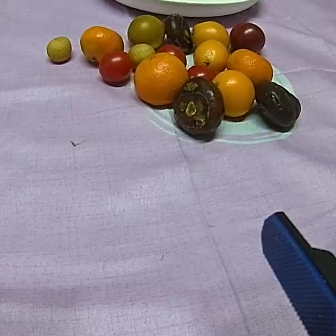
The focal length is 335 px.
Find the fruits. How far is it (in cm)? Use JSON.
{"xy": [183, 72], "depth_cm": 27.1}
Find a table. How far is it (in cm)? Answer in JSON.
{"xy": [26, 187], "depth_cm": 22.1}
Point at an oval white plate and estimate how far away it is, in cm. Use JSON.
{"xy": [179, 2], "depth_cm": 36.4}
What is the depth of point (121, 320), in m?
0.152
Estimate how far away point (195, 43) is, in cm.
33.7
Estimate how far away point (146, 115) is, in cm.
27.5
